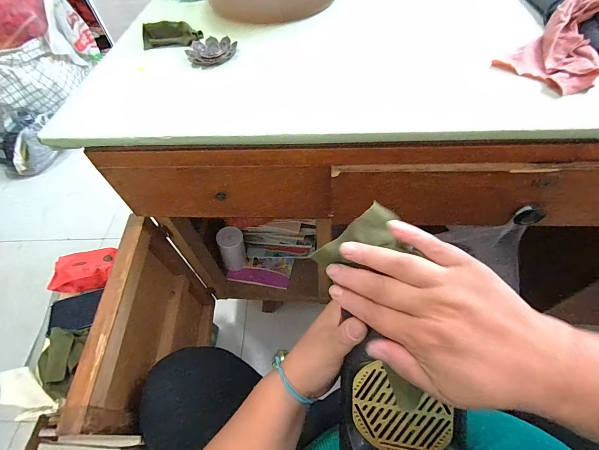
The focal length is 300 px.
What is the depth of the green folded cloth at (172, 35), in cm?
46.7
